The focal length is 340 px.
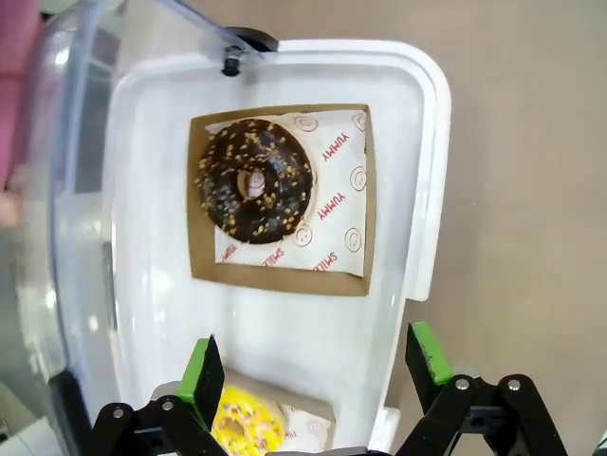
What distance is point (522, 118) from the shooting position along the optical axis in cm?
21.3

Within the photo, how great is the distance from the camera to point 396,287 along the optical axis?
24.6 cm

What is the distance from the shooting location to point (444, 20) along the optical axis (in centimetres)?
21.9

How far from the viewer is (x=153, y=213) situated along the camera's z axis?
31.4cm

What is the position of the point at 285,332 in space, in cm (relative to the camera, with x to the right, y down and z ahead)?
(-1.5, 8.5, 28.6)

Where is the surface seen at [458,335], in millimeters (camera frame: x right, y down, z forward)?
(125, 83, 249)

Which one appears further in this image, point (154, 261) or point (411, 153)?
point (154, 261)

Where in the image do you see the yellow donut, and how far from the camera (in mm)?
[245,427], 275 mm

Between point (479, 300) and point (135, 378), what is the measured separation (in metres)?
0.376

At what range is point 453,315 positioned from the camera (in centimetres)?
24.8

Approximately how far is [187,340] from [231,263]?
0.340 feet

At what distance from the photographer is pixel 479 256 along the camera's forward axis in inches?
9.34

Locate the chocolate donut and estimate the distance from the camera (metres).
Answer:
[254,180], 0.259 metres

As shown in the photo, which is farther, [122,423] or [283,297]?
[283,297]

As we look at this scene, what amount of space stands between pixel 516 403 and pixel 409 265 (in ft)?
0.504

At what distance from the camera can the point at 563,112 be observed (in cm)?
20.1

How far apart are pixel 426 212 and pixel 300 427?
0.231 metres

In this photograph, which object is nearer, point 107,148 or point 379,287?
point 379,287

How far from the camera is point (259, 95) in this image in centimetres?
26.6
